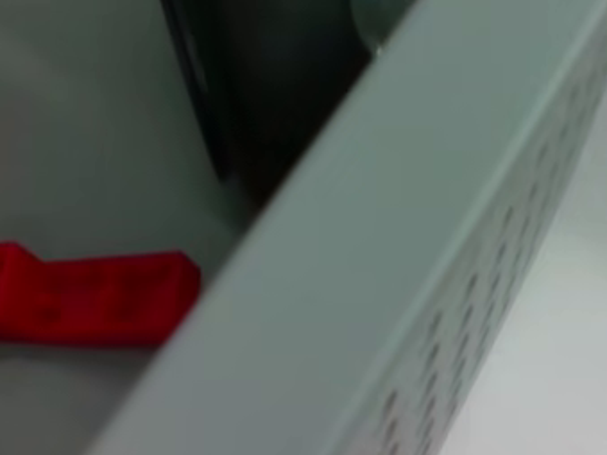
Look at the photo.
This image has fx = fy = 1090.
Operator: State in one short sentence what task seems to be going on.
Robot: The robot seems to be picking up or placing objects in a container.
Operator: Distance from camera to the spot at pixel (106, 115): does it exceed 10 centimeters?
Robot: yes
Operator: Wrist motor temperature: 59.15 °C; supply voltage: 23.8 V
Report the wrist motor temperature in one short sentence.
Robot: The wrist motor temperature is 59.15 °C.
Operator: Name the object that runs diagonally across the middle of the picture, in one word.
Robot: Bin
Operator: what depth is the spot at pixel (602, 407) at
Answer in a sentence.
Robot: Its depth is about 20.9 centimeters.
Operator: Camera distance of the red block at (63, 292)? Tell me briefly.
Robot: Somewhere near 21.4 centimeters.
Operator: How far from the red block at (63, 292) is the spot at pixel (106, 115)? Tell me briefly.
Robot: Approximately 4.7 centimeters.
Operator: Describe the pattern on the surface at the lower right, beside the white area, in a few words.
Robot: Rows of small dark holes
